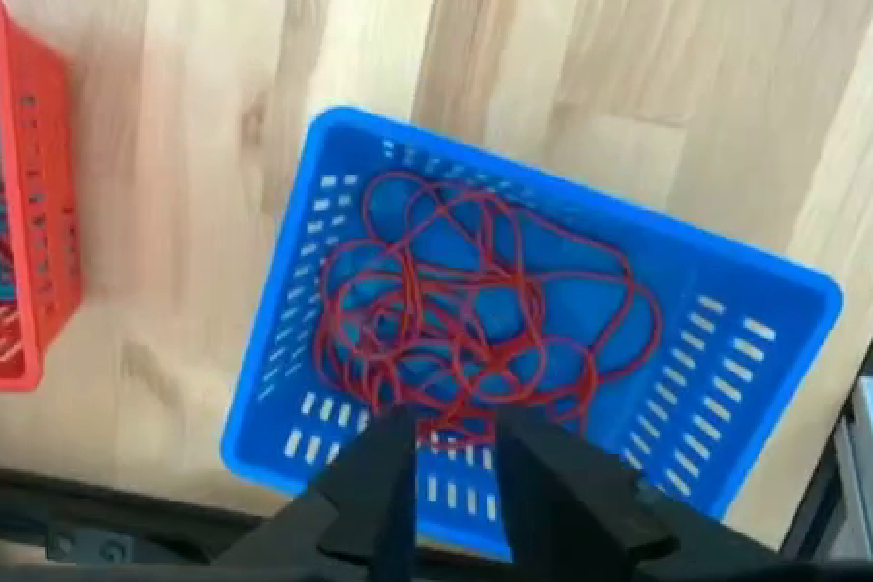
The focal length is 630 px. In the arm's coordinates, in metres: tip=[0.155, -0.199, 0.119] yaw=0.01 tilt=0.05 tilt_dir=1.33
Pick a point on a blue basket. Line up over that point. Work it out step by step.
Blue basket: at (685, 418)
Going straight down, the gripper lands at: (416, 280)
Offset right in the image ≈ 0.091 m
Offset up in the image ≈ -0.042 m
Image right, in the arm's axes = (cos(yaw), sin(yaw)) = (cos(0.01), sin(0.01)) = (1.000, 0.010)
Image up, in the arm's axes = (-sin(yaw), cos(yaw)) = (-0.010, 1.000)
Move = offset right × image right + offset up × image up = 0.091 × (1.000, 0.010) + (-0.042) × (-0.010, 1.000) = (0.091, -0.041) m
New position = tip + move = (0.155, -0.199) + (0.091, -0.041) = (0.246, -0.240) m
Distance to move = √(0.091² + (-0.041)²) = 0.100 m
Lined up before moving (within 0.02 m)? 0.100 ≥ 0.02, so no
